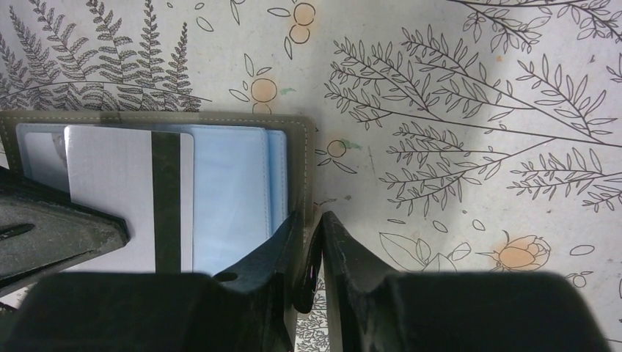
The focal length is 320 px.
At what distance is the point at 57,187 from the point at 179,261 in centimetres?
7.2

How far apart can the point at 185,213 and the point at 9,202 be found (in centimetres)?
7.0

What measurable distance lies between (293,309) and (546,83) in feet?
0.402

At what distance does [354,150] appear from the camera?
0.141 metres

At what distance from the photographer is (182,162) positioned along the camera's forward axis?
153mm

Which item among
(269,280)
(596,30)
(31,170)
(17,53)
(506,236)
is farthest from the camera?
(17,53)

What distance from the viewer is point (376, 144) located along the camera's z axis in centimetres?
13.8

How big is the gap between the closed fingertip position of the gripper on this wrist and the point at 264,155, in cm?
3.7

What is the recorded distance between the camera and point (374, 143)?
0.138 metres

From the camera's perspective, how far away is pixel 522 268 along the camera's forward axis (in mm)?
134

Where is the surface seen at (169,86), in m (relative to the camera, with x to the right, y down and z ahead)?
(-0.073, -0.046, 0.158)

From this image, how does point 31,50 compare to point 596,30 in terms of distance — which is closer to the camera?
point 596,30

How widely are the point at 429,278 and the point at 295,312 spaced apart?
0.092m

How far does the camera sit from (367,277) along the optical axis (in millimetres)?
74

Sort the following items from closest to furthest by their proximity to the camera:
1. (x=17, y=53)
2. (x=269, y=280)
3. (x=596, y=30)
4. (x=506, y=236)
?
(x=269, y=280), (x=596, y=30), (x=506, y=236), (x=17, y=53)

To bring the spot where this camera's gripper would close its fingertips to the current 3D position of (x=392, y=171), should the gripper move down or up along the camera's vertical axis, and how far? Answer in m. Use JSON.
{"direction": "up", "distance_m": 0.022}

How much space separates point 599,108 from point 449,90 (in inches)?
2.05

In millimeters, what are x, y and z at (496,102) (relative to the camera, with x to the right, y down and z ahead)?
(71, -30, 122)

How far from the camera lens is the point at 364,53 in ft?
0.428

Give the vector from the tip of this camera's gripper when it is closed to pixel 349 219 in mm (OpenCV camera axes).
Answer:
(18, 1, 1)

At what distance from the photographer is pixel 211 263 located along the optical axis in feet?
0.539

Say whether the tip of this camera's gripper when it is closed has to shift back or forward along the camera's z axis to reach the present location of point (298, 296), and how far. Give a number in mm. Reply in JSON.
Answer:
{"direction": "back", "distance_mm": 39}

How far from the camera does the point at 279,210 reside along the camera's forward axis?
0.492ft

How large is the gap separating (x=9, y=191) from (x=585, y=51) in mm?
231

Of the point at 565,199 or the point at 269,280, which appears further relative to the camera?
the point at 565,199

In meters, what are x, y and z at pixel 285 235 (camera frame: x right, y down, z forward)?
(-0.010, 0.019, 0.109)
